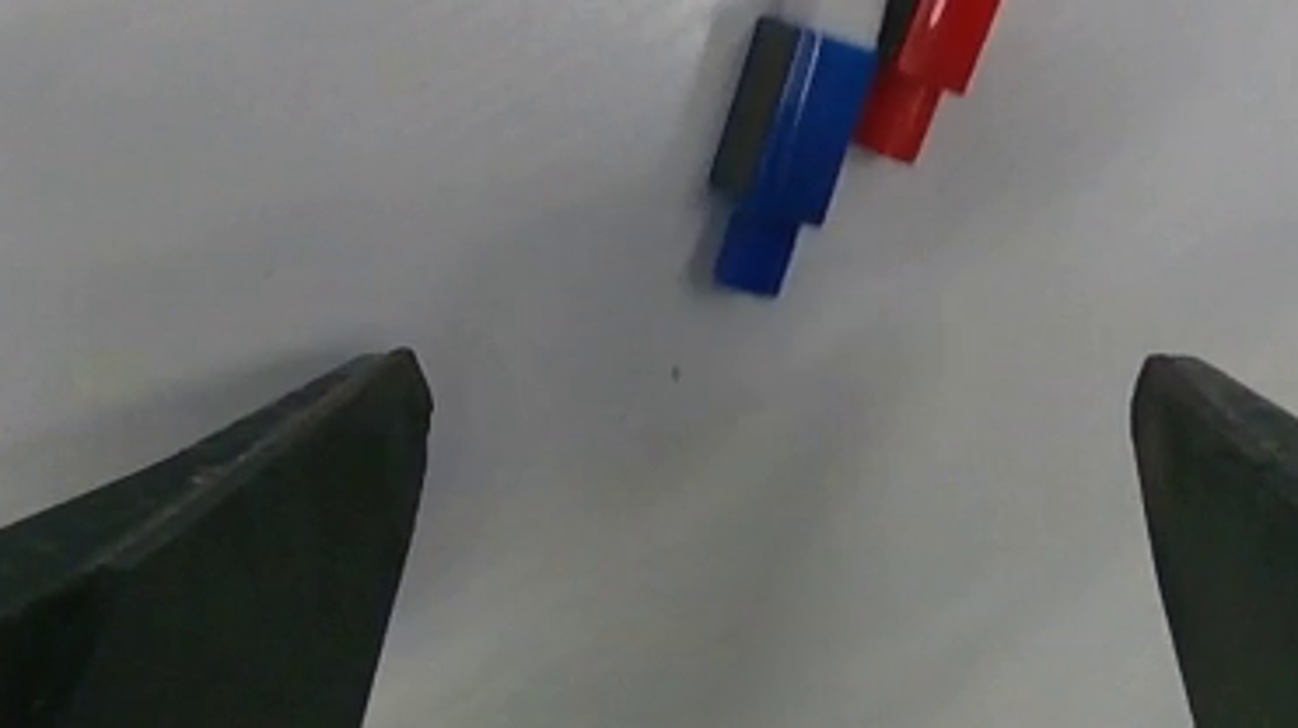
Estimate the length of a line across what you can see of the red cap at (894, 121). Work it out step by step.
True span ≈ 1.0 cm
Endpoints: (882, 155), (911, 77)
Apparent span = √((911 - 882)² + (155 - 77)²) = 83 px
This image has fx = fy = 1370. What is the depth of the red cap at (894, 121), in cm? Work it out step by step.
Depth = focal length · true span / apparent span = 1370 · 1.0 / 83 = 16.5 cm
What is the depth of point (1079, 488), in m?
0.212
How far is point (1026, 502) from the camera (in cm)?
20.8
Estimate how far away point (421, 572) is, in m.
0.168
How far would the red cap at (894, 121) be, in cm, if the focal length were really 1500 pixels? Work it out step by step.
Depth = focal length · true span / apparent span = 1500 · 1.0 / 83 = 18.1 cm
